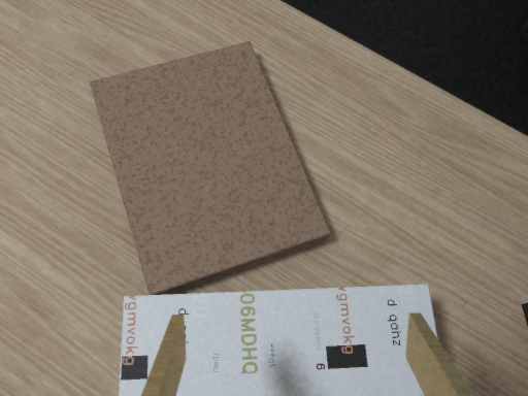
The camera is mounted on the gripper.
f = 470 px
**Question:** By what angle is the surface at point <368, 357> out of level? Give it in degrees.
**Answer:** 0

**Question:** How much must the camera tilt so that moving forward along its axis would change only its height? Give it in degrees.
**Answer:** 21

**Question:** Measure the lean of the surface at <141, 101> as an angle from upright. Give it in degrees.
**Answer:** 90

